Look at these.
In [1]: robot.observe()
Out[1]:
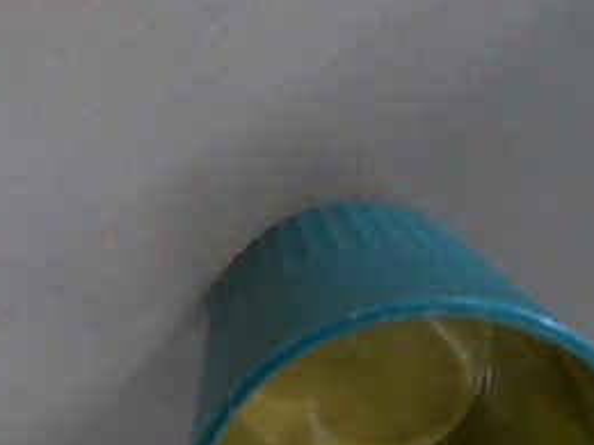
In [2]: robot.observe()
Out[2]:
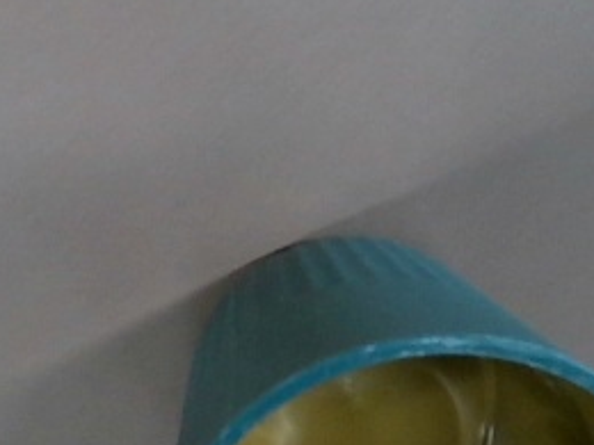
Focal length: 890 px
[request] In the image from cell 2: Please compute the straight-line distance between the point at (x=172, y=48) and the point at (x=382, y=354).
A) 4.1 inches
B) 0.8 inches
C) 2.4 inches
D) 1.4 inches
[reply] A) 4.1 inches
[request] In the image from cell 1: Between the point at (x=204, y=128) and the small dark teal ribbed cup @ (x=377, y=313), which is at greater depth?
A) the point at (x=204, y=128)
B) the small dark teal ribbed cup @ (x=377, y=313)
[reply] A) the point at (x=204, y=128)
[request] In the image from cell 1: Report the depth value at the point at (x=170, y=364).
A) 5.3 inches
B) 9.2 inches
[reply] B) 9.2 inches
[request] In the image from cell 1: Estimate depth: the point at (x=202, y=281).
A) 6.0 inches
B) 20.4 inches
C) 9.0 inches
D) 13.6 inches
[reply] C) 9.0 inches
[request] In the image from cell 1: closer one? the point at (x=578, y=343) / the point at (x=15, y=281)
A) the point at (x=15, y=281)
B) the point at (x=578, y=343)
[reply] B) the point at (x=578, y=343)
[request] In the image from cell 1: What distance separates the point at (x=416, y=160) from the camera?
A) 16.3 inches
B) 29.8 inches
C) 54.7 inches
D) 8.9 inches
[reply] D) 8.9 inches
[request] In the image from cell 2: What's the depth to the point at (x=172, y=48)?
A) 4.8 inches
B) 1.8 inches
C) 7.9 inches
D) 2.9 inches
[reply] C) 7.9 inches
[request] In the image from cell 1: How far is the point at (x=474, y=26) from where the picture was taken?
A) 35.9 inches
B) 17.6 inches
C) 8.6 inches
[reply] C) 8.6 inches
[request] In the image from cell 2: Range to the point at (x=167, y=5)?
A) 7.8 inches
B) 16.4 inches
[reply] A) 7.8 inches
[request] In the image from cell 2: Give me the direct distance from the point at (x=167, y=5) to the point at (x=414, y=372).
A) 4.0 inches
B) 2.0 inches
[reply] A) 4.0 inches
